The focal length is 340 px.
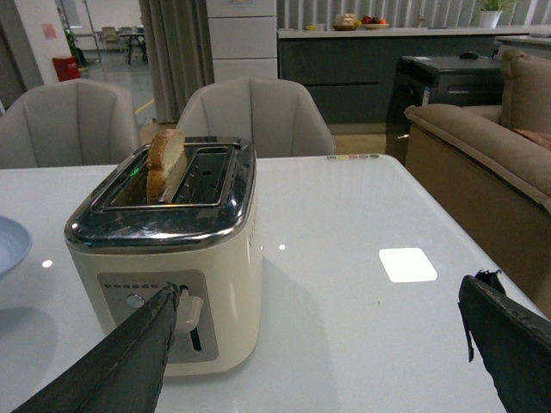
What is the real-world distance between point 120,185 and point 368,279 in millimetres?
349

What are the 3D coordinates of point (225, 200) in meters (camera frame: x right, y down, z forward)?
(-0.044, -0.009, 0.301)

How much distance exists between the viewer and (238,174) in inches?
13.83

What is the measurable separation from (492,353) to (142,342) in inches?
3.38

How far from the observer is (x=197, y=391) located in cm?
35.0

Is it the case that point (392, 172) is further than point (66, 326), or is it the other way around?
point (392, 172)

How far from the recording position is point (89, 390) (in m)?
0.062

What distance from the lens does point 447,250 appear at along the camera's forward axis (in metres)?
0.545

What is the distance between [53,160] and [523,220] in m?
1.461

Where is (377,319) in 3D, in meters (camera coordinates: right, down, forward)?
(0.126, 0.137, 0.427)

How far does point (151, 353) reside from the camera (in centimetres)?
8.3

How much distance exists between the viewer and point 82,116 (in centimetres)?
103.6

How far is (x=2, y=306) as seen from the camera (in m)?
0.455

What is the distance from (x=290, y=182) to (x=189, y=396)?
0.503 meters

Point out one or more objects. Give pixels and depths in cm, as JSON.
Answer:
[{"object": "sofa", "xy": [491, 138], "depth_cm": 123.1}, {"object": "bread", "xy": [165, 164], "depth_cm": 33.9}]

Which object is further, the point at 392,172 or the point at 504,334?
the point at 392,172

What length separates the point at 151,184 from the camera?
331 millimetres

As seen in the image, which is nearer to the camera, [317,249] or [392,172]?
[317,249]
